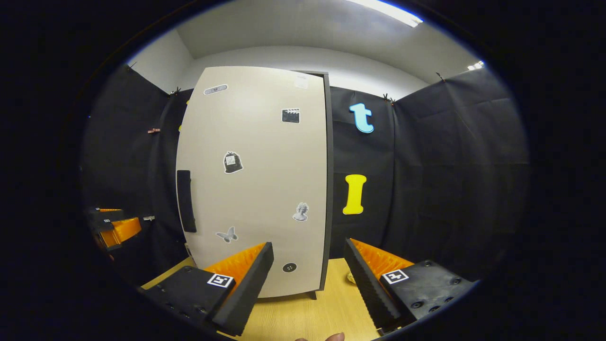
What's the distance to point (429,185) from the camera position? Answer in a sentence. I'd estimate 629 mm.
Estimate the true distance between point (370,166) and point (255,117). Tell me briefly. Around 830 mm, point to point.
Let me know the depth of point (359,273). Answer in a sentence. Its depth is about 87 mm.
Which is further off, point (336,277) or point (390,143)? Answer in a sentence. It's point (390,143).
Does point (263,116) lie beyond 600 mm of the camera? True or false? False.
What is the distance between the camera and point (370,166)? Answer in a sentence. I'd estimate 920 mm.
